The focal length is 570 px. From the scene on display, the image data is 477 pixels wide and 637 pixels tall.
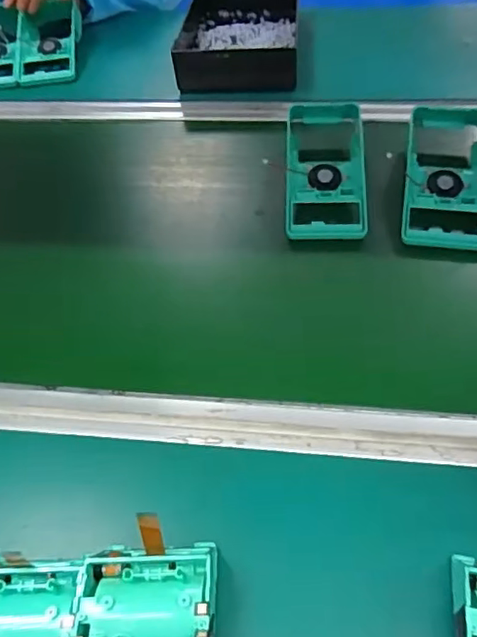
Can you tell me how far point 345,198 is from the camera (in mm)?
573

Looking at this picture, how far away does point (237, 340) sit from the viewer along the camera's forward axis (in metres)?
0.904

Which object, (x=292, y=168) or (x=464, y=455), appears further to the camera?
(x=292, y=168)

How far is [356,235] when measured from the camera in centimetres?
55.3

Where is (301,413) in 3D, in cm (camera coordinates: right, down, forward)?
(4.8, 7.2, 43.1)

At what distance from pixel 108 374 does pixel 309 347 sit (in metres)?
0.316

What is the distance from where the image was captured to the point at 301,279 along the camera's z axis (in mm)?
891

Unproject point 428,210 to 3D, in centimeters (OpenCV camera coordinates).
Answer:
(18.9, -10.8, 55.6)

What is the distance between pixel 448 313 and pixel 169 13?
0.716m

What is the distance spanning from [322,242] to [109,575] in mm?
365

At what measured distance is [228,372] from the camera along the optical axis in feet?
2.978

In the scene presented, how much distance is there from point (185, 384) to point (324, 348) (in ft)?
0.754

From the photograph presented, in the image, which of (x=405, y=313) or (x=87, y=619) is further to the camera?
(x=405, y=313)

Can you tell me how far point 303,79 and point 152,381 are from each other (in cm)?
52.9

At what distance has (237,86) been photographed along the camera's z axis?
0.740 metres

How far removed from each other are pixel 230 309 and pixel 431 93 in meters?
0.485

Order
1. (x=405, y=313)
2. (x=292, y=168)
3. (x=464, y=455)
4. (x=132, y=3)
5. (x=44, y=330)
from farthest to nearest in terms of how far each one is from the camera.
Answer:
(x=132, y=3)
(x=405, y=313)
(x=44, y=330)
(x=292, y=168)
(x=464, y=455)

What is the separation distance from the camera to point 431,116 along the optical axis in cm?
63.0

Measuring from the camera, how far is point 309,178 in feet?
1.931

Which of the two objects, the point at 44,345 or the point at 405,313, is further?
the point at 405,313

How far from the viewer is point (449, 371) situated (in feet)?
2.804

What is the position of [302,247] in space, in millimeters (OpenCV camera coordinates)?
(66, -72, 571)

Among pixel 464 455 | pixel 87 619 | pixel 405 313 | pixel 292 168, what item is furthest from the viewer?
pixel 405 313
